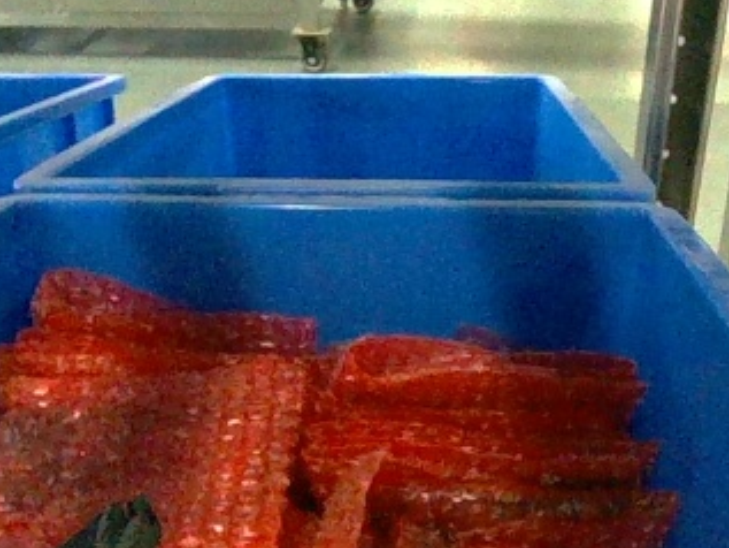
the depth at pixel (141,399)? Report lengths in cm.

39.5 cm.

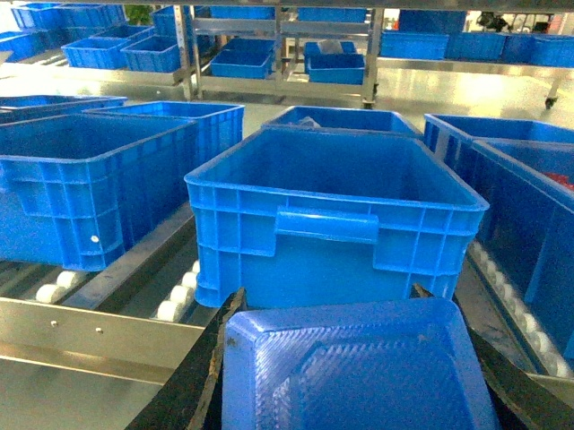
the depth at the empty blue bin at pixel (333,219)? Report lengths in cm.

35.7 cm.

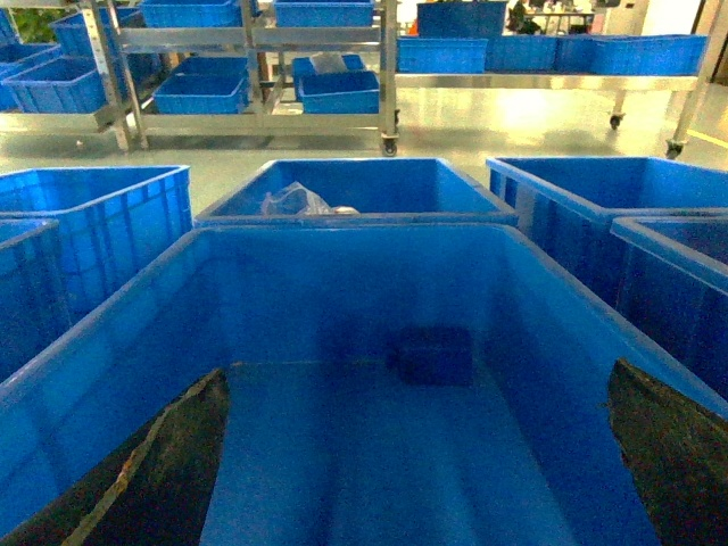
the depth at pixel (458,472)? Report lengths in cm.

36.7 cm.

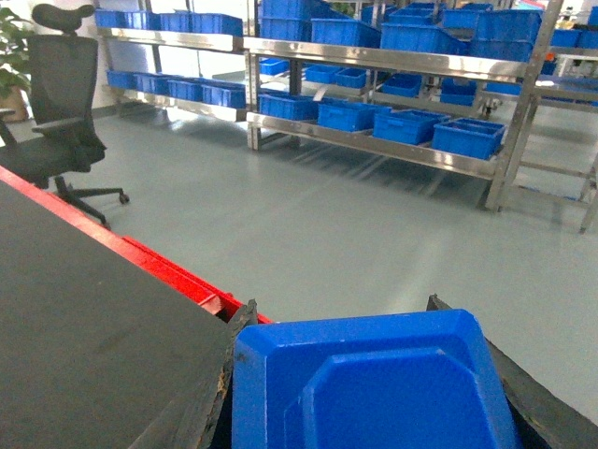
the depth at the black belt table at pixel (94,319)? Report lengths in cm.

44.9 cm.

